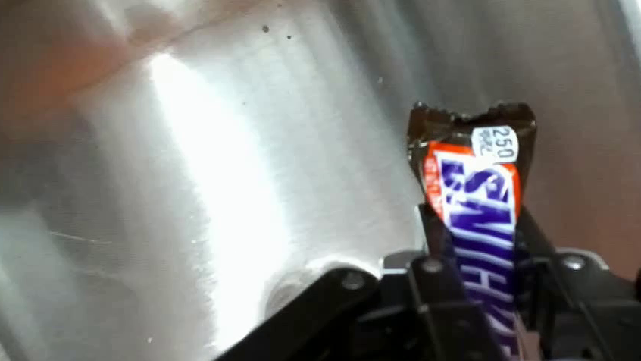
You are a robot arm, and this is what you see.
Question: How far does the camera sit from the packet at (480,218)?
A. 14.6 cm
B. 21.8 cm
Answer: A

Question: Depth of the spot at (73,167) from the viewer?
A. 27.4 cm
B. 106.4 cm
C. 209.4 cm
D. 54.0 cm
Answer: A

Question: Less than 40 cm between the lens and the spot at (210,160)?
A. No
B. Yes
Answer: B

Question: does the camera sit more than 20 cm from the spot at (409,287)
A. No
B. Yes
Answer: A

